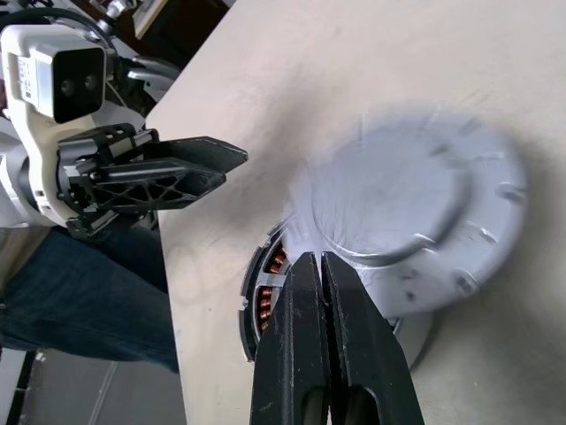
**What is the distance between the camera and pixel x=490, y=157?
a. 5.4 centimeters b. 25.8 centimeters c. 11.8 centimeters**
c.

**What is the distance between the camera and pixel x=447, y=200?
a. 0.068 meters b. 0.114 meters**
b.

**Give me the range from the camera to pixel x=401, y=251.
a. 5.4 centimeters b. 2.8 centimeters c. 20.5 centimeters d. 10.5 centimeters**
d.

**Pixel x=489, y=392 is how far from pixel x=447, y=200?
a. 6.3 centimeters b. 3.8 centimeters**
a.

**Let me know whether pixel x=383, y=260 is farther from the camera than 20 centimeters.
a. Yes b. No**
b.

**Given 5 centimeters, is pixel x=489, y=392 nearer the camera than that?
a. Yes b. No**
b.

